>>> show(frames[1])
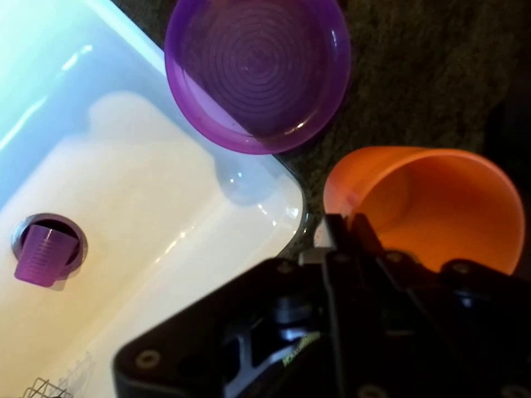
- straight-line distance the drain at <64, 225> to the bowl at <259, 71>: 435 mm.
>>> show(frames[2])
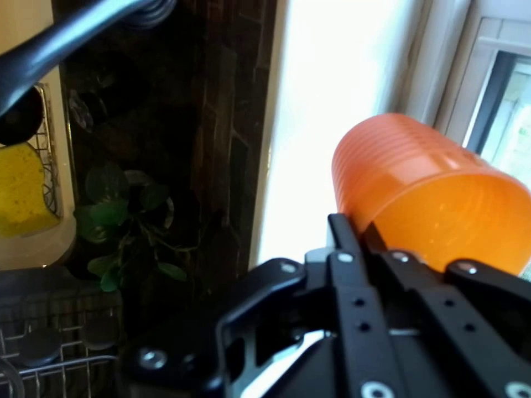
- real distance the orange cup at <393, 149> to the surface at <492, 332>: 97 mm.
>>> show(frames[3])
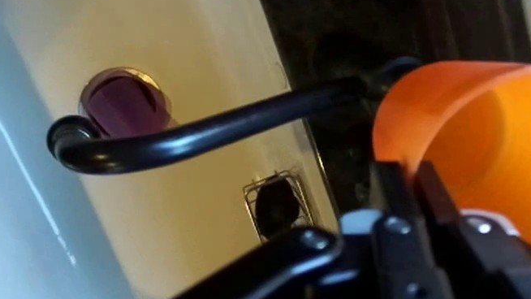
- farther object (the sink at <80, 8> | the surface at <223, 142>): The sink at <80, 8>.
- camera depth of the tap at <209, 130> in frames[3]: 374 mm.
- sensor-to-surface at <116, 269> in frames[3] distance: 877 mm.
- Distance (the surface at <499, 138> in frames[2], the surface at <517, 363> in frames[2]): 250 mm.
